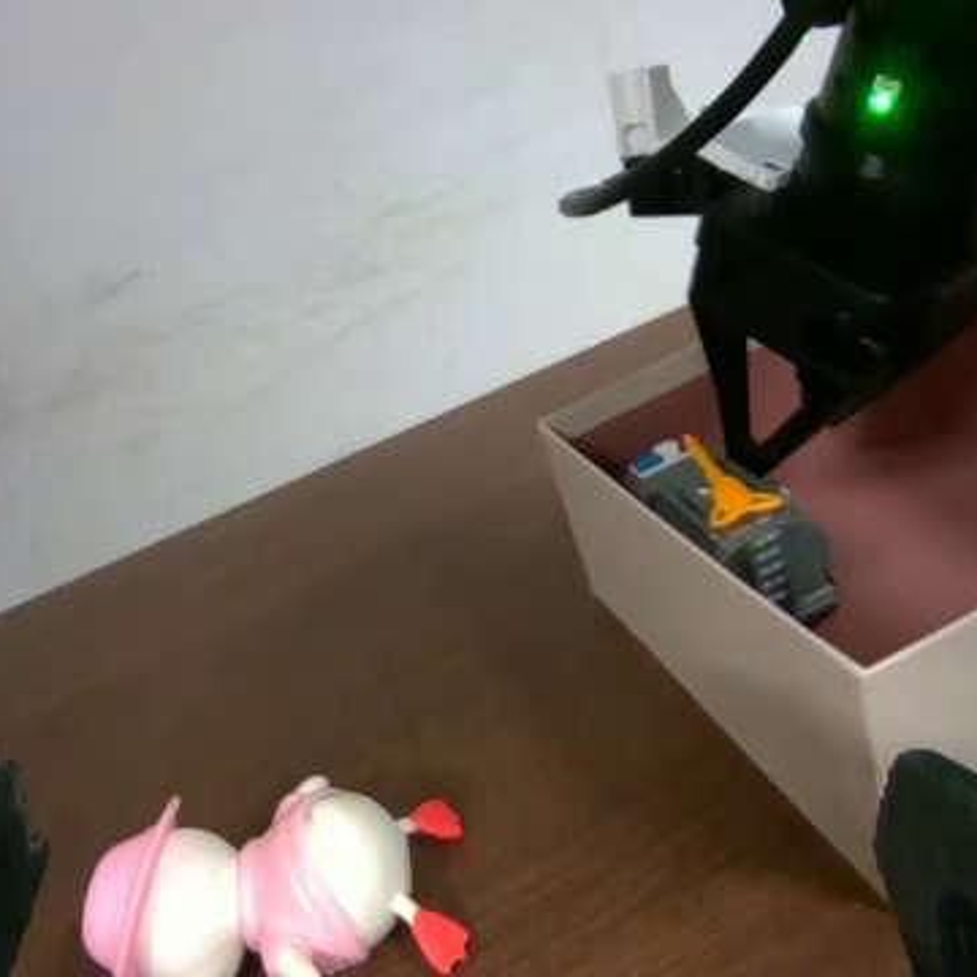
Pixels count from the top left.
How far would the fingers have to move in a straight line to touch the pink duck toy?
1. 347 millimetres 2. 203 millimetres
2
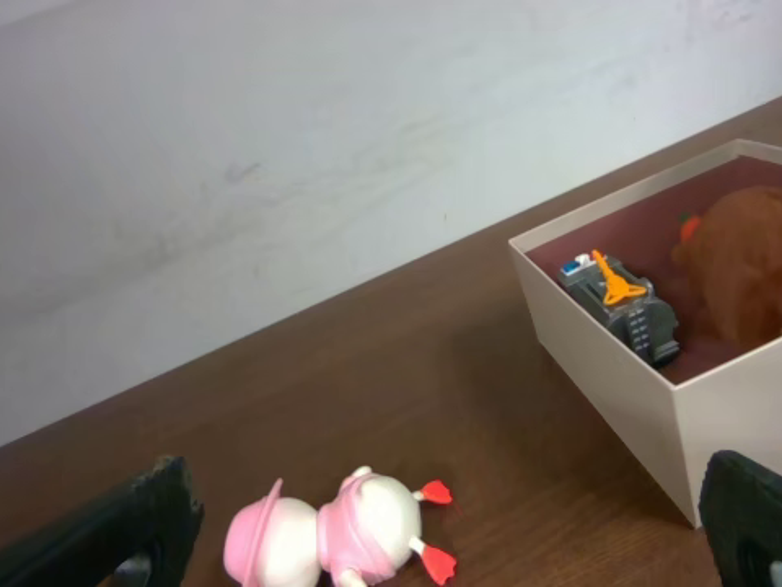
How far would the fingers have to move in a straight line to touch the pink duck toy?
1. 203 millimetres 2. 388 millimetres 3. 742 millimetres
1
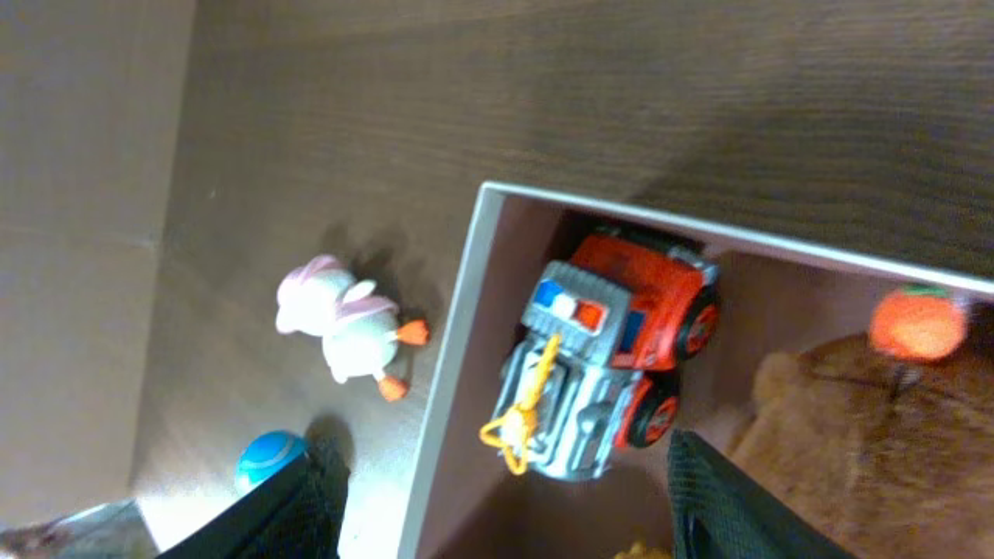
How far would the fingers have to move in a straight line to touch the pink duck toy @ (333, 309)?
1. 288 millimetres 2. 429 millimetres
1
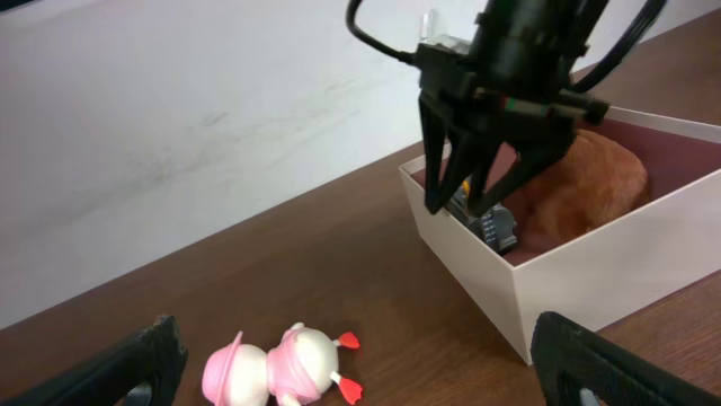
How far would the fingers have to move in a straight line to touch the pink duck toy?
1. 31 millimetres 2. 203 millimetres 3. 58 millimetres 4. 108 millimetres
2
